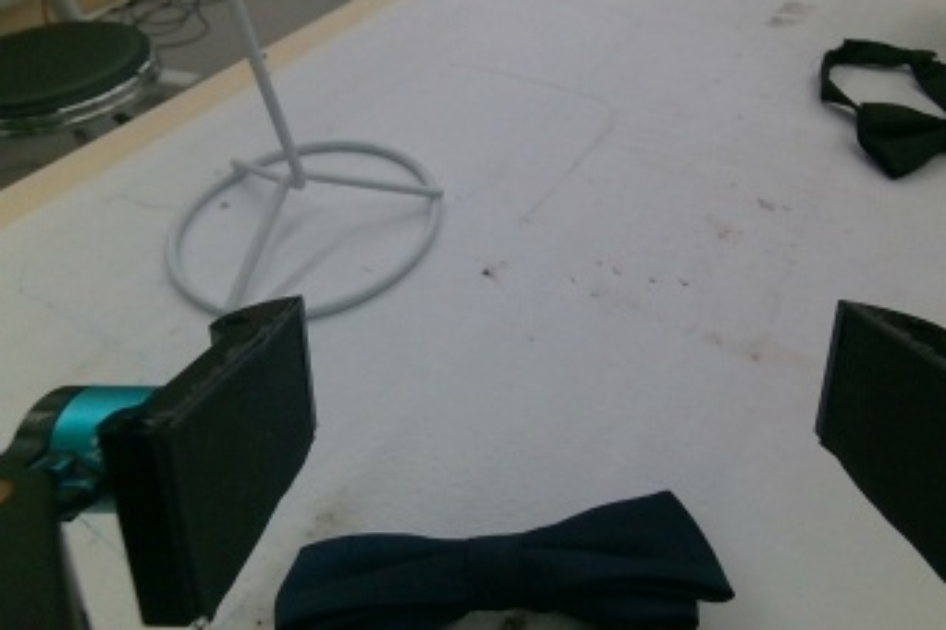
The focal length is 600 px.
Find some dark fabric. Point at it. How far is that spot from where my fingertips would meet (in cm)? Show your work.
Where the fingertips would meet: pixel (556, 335), depth ≈ 11.4 cm
Dark fabric: pixel (617, 567), depth ≈ 15.4 cm
Forward = object depth - fingertip depth = 15.4 - 11.4 = 4.0 cm
Right of the fingertips ≈ 1.9 cm
Down from the fingertips ≈ 6.2 cm
Distance = √(forward² + right² + down²) = √(4.0² + 1.9² + 6.2²) = 7.6 cm
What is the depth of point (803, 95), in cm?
37.4
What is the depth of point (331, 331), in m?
0.260
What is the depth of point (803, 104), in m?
0.367
